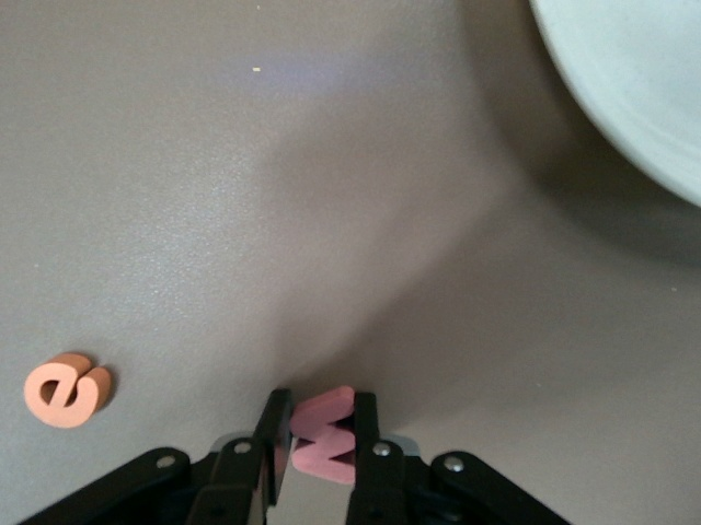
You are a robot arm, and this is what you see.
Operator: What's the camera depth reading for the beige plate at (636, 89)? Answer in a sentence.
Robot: The beige plate at (636, 89) sits about 12.5 centimeters away.
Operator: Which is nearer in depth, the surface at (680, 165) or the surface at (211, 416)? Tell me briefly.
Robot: The surface at (680, 165), by the look of it.
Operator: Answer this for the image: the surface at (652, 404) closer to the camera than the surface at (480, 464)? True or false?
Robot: False.
